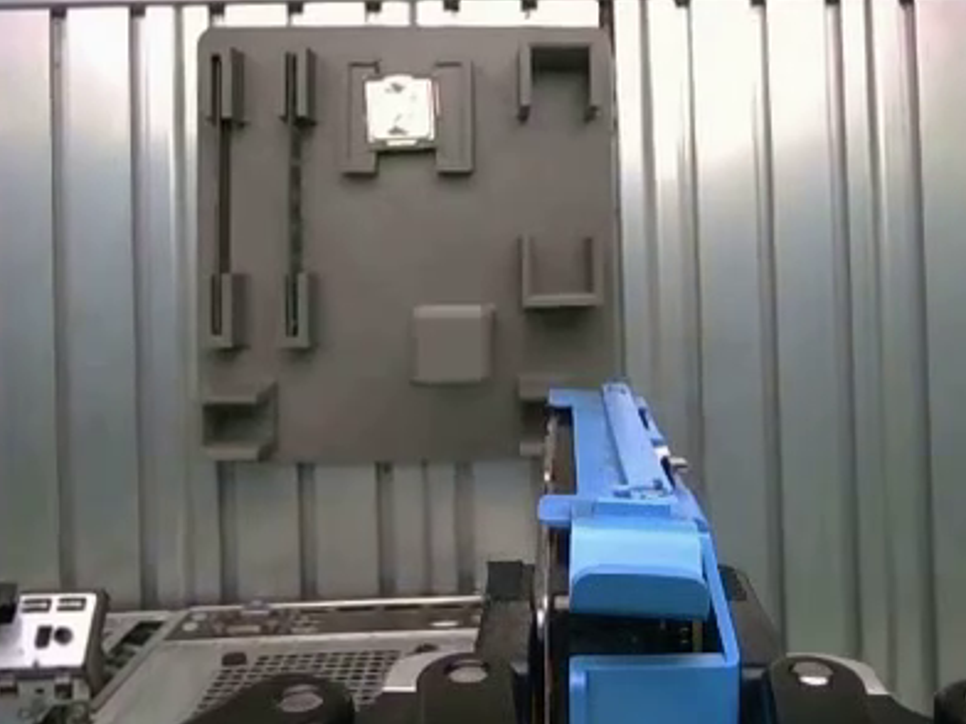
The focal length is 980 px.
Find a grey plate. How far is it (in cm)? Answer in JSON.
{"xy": [415, 247], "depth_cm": 48.7}
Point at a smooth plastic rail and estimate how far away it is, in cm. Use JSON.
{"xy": [634, 575], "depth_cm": 12.7}
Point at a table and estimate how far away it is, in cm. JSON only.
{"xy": [954, 269], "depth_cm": 51.0}
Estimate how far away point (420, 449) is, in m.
0.487
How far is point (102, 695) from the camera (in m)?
0.379
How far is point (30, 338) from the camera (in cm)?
48.6
